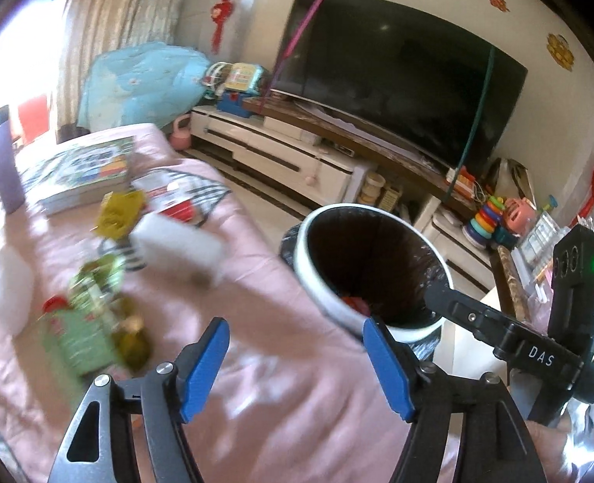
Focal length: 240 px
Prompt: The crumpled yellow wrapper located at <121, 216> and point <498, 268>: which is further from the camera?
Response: Point <498, 268>.

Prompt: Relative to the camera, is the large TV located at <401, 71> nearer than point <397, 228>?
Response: No.

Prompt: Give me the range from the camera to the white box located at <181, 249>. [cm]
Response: 17.3 cm.

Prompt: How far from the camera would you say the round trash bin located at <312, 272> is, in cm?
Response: 21.5 cm.

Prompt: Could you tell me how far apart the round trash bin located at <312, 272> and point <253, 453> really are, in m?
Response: 0.160 m.

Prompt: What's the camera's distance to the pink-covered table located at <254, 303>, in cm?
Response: 20.6 cm.

